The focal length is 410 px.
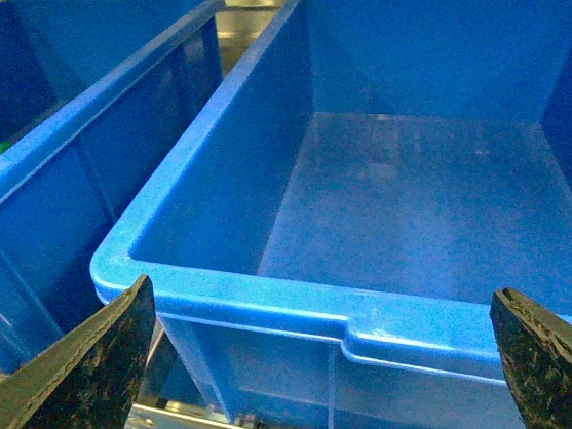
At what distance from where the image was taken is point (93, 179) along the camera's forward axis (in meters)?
0.327

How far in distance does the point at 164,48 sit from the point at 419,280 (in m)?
0.336

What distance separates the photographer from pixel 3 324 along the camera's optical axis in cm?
26.2

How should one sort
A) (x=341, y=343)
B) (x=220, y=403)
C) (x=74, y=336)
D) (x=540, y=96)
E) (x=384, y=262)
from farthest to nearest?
(x=540, y=96)
(x=384, y=262)
(x=220, y=403)
(x=341, y=343)
(x=74, y=336)

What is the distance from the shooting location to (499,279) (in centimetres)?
38.2

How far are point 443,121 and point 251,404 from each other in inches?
19.20

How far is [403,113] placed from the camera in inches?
23.81

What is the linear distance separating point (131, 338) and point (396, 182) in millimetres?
449

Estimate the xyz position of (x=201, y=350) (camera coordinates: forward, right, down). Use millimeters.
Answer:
(198, -41, 66)

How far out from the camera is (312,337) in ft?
0.514

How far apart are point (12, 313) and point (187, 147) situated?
0.528 feet

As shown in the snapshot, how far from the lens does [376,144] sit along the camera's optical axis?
0.565m

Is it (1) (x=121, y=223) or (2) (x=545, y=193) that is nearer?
(1) (x=121, y=223)

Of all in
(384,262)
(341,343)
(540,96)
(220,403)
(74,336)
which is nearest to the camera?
(74,336)

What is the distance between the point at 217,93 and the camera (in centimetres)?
31.2

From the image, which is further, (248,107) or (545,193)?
(545,193)

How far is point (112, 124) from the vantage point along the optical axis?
0.344 meters

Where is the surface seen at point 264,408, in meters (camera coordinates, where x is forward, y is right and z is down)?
(0.267, -0.014, 0.127)

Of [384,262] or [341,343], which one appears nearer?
[341,343]

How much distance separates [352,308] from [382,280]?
252 mm

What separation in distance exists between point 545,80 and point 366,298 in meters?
0.537

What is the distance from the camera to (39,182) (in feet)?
0.891

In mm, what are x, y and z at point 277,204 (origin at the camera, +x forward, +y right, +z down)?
(466, -9, -11)
